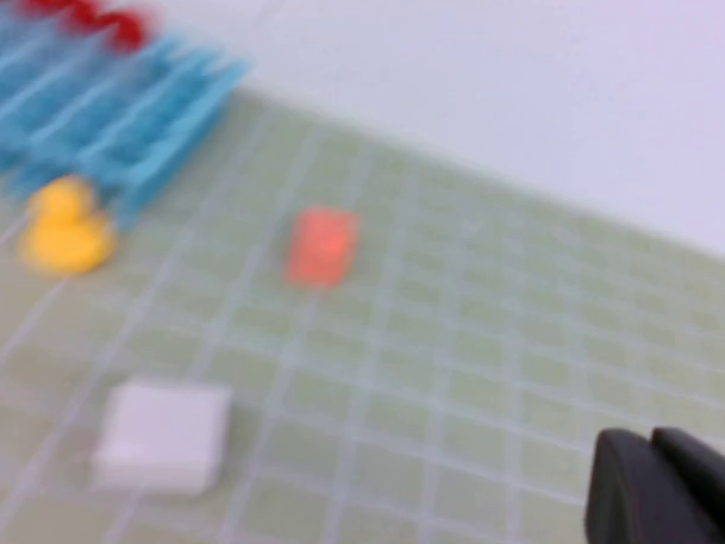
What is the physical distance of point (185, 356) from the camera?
0.423 meters

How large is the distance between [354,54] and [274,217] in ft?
0.645

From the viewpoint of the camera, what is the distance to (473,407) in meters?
0.460

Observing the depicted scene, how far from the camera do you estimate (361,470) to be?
1.303 feet

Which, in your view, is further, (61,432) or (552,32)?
(552,32)

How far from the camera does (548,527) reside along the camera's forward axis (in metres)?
0.406

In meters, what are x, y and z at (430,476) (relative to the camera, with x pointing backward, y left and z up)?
(-0.408, -0.038, -0.116)

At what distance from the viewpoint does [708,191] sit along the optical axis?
2.203 feet

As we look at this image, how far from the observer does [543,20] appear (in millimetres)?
609

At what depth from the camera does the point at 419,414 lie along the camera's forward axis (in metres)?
0.441

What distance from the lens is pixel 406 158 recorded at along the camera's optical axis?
2.211 ft

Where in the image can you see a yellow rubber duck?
[67,227]

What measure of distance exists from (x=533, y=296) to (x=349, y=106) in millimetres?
257

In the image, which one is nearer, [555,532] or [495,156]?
[555,532]

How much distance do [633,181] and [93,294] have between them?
19.28 inches

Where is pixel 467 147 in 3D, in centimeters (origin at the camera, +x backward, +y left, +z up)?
(-68.6, -9.9, 11.9)

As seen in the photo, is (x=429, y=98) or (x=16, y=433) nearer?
(x=16, y=433)
